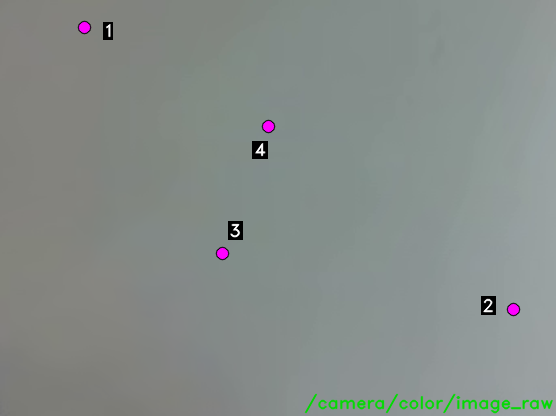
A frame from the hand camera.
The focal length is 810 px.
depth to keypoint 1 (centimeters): 31
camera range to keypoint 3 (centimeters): 27
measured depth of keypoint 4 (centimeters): 29
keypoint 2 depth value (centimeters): 26
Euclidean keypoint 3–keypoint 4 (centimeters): 5
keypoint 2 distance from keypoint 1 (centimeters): 18
